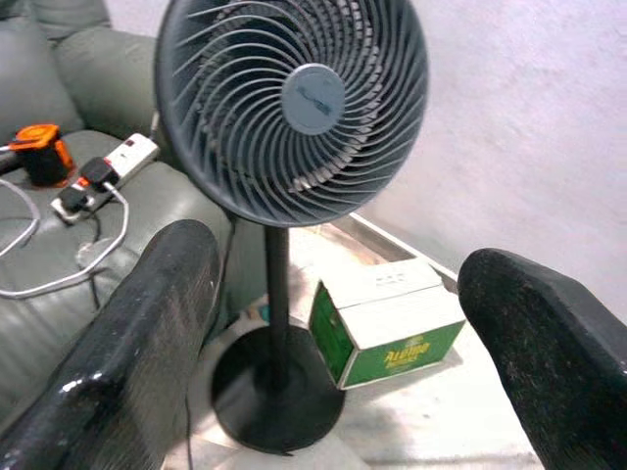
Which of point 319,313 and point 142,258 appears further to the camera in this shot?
point 319,313

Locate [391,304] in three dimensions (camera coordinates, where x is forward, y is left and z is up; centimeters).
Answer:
(87.5, -16.1, -14.5)

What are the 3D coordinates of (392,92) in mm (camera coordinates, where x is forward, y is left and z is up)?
(394, -74, 145)

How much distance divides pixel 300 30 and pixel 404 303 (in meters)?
0.666

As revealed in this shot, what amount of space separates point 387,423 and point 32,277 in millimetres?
723

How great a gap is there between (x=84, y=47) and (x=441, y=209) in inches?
36.68

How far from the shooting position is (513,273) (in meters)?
0.081

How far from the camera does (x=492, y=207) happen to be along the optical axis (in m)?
0.925

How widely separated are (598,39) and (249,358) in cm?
91.3

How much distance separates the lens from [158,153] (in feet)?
2.408

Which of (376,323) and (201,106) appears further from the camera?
(376,323)

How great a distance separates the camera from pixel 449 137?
3.028 ft

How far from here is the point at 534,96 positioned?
767 millimetres

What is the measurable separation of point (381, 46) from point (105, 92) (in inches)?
28.43

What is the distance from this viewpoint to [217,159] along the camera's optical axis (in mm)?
355

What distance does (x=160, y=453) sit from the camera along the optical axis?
74 millimetres

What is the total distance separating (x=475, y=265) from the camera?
9.8cm

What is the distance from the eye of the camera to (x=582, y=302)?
0.227 ft

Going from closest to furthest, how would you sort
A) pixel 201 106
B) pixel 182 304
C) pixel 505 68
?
pixel 182 304
pixel 201 106
pixel 505 68

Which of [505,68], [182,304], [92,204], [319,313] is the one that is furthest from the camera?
[319,313]

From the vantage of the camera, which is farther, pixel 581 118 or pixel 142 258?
pixel 581 118

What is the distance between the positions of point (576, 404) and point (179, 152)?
32.6 cm

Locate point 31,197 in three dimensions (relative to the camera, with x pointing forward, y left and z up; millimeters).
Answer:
(694, 503, 72)
